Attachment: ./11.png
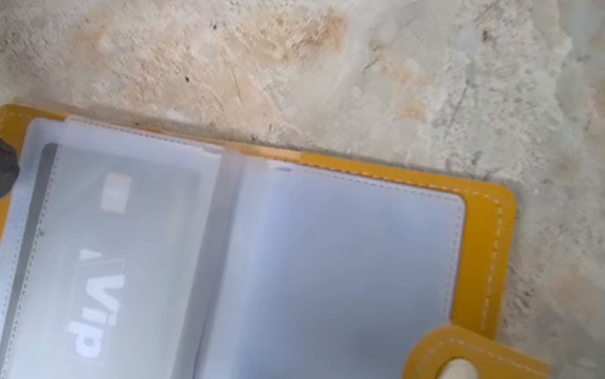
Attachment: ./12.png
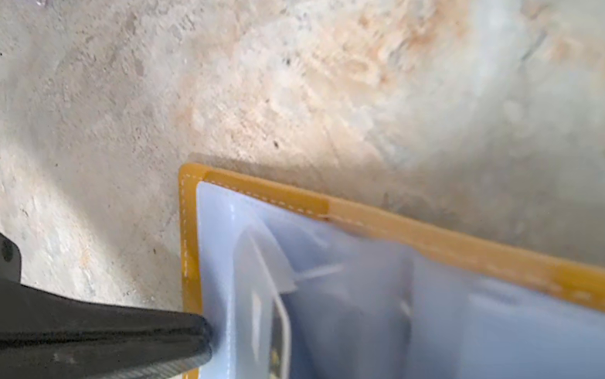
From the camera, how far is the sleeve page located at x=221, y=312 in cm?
Approx. 13.8cm.
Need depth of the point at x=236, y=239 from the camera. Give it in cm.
Approx. 13.1cm.
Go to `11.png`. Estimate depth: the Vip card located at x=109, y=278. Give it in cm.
Approx. 14.8cm.
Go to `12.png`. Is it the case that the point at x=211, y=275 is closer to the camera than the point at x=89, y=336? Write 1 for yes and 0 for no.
0
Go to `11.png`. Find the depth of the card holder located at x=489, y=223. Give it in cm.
Approx. 14.9cm.
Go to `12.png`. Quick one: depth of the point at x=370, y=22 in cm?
Approx. 10.2cm.
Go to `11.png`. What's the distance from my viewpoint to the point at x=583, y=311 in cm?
Approx. 15.2cm.
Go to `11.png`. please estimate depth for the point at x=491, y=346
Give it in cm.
Approx. 12.5cm.
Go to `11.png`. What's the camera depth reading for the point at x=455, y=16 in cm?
Approx. 16.3cm.
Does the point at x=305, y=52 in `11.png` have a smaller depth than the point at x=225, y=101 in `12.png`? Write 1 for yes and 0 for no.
0
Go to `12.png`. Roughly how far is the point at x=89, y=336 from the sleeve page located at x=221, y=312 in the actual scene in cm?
Approx. 3.5cm.
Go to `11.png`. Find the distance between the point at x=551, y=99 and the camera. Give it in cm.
Approx. 15.9cm.
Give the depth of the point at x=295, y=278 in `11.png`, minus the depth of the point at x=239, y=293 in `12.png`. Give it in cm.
2.2cm.
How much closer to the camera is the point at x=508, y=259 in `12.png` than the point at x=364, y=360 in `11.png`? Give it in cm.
5.7cm.
